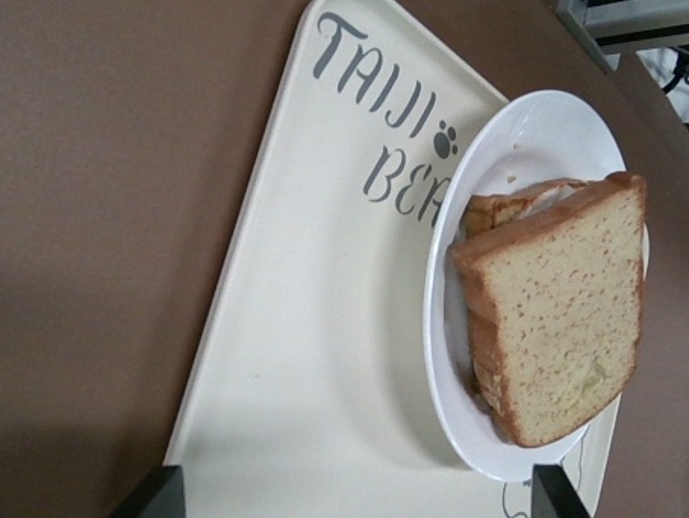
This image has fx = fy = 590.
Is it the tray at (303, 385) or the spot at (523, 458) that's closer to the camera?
the tray at (303, 385)
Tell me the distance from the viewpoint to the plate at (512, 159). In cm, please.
32.7 cm
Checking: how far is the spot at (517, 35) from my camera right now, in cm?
34.5 cm
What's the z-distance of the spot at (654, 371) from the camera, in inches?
21.5 in
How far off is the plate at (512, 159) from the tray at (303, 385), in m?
0.172 m
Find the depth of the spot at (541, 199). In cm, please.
30.8 cm
